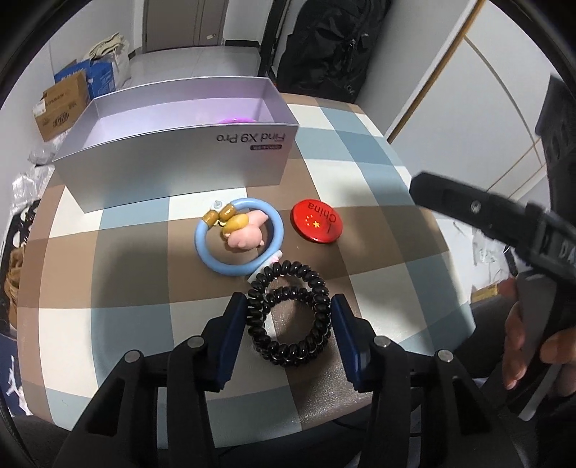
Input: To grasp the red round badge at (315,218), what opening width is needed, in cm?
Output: approximately 4.2 cm
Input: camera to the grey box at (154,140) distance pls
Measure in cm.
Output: approximately 10.7 cm
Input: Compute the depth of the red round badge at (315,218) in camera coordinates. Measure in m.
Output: approximately 0.170 m
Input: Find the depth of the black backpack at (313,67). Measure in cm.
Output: approximately 37.1 cm
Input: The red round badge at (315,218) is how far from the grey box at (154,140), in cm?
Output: approximately 12.8 cm
